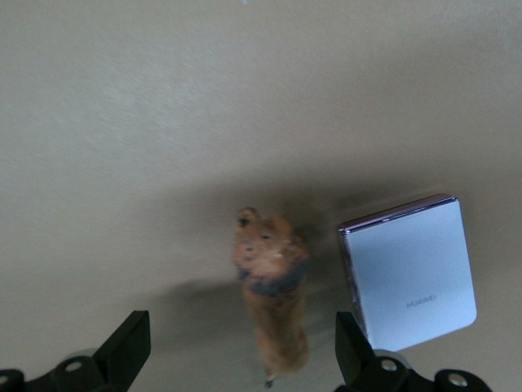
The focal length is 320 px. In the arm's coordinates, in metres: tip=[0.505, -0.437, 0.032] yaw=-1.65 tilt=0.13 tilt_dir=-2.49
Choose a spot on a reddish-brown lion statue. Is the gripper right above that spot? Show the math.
Reddish-brown lion statue: pixel (274, 301)
Where the gripper would land: (242, 285)
Error right in the image ≈ 0.015 m
Error up in the image ≈ 0.016 m, ignoring height (the point only appears below the landing spot because of the viewpoint)
Image right, in the arm's axes = (cos(yaw), sin(yaw)) = (cos(-1.65), sin(-1.65)) = (-0.079, -0.997)
Image up, in the arm's axes = (-sin(yaw), cos(yaw)) = (0.997, -0.079)
Move = error right × image right + error up × image up = 0.015 × (-0.079, -0.997) + 0.016 × (0.997, -0.079) = (0.015, -0.016) m
Target = tip + move = (0.505, -0.437) + (0.015, -0.016) = (0.520, -0.453) m
Distance to move = √(0.015² + (-0.016)²) = 0.022 m
Lined up (within 0.02 m)? 0.022 ≥ 0.02, so no
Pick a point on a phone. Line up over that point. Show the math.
Phone: pixel (411, 273)
Where the gripper would land: (242, 285)
Error right in the image ≈ 0.106 m
Error up in the image ≈ 0.007 m
Image right, in the arm's axes = (cos(yaw), sin(yaw)) = (cos(-1.65), sin(-1.65)) = (-0.079, -0.997)
Image up, in the arm's axes = (-sin(yaw), cos(yaw)) = (0.997, -0.079)
Move = error right × image right + error up × image up = 0.106 × (-0.079, -0.997) + 0.007 × (0.997, -0.079) = (-0.001, -0.106) m
Target = tip + move = (0.505, -0.437) + (-0.001, -0.106) = (0.504, -0.543) m
Distance to move = √((-0.001)² + (-0.106)²) = 0.106 m
Lined up to begin with (within 0.02 m)? 0.106 ≥ 0.02, so no
